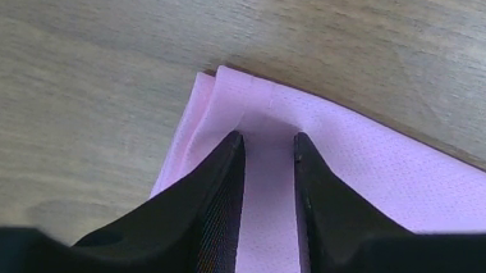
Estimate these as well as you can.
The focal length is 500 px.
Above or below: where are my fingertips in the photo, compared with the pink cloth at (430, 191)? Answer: above
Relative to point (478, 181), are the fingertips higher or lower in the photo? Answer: higher
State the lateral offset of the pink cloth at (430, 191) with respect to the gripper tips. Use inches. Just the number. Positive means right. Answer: +2.0
